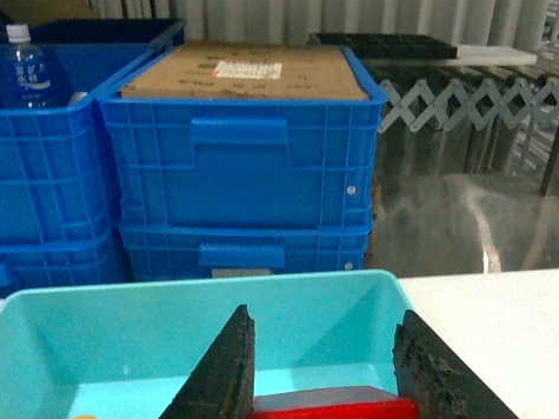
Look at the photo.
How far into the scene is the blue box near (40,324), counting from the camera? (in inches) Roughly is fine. 15
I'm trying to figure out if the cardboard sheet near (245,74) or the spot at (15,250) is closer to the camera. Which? spot at (15,250)
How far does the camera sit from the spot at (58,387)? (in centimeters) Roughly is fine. 41
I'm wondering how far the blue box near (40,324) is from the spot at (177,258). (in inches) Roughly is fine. 8
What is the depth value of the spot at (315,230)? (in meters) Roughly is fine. 0.57
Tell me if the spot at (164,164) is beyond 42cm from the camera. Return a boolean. True
